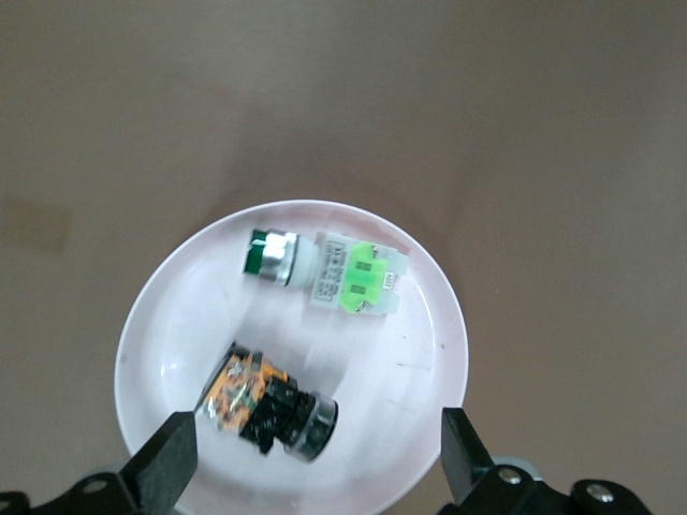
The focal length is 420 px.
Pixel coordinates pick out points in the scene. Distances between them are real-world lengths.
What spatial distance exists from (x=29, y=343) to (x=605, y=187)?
342mm

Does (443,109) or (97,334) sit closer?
(97,334)

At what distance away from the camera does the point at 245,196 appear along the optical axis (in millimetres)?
219

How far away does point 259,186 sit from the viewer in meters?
0.22

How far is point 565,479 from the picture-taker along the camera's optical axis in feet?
0.92

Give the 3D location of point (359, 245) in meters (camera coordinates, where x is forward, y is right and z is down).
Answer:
(0.208, 0.006, -0.008)

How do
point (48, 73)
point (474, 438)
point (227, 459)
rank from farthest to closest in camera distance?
point (227, 459) > point (48, 73) > point (474, 438)

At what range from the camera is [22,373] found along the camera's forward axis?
0.20 m

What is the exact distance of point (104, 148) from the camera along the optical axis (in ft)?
0.66

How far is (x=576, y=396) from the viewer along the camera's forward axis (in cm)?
27.8

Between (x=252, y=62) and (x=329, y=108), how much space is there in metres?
0.04

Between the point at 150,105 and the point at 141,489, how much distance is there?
17.3 cm

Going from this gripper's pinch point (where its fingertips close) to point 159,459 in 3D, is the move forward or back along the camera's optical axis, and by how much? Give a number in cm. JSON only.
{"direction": "back", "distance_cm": 4.3}

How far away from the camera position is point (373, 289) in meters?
0.21

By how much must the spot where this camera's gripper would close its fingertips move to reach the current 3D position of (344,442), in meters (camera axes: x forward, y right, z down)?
(0.080, 0.009, 0.044)

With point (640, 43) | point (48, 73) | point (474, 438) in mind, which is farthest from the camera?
point (640, 43)

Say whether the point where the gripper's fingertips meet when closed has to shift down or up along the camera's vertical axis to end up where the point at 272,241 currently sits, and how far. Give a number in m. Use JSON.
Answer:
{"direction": "up", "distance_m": 0.072}

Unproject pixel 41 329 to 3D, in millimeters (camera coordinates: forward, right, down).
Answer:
(204, -151, 34)

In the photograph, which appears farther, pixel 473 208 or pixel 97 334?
pixel 473 208

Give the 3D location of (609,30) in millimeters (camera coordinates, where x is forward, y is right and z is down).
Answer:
(257, 164, -145)

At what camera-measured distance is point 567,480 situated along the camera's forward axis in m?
0.28

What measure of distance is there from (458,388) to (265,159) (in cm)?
16.8

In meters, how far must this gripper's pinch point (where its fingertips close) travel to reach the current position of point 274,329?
0.08

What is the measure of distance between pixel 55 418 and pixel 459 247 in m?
0.24

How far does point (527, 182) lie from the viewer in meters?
0.26

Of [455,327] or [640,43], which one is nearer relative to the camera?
[455,327]

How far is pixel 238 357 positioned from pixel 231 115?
12.4cm
